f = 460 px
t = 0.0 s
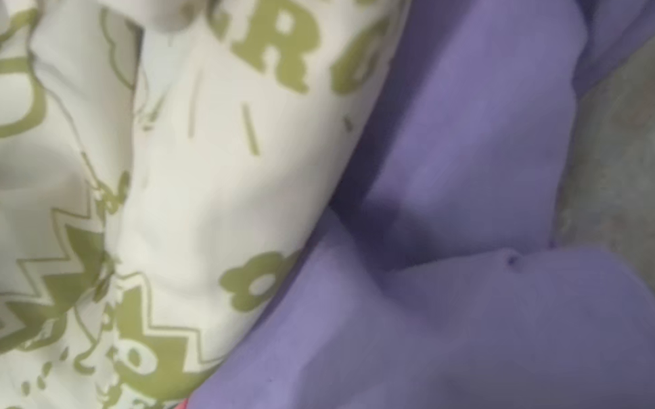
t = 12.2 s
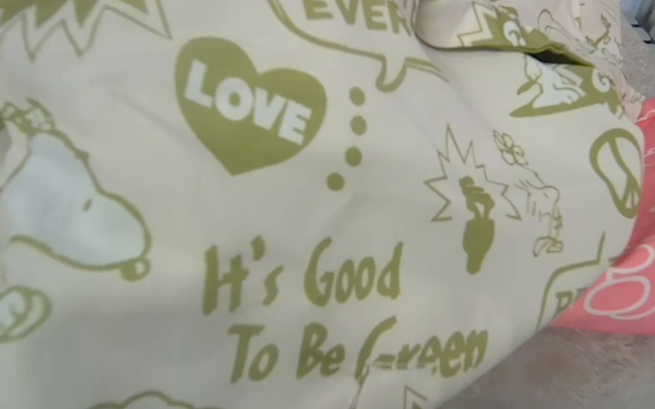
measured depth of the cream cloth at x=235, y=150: 9.3cm
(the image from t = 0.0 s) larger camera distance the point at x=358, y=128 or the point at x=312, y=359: The point at x=312, y=359
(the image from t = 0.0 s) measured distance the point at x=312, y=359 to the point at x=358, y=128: 5.3cm
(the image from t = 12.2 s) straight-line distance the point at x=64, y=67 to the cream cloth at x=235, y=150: 3.3cm
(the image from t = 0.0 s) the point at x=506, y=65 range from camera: 8.2cm
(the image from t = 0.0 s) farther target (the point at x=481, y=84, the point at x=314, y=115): The point at x=481, y=84
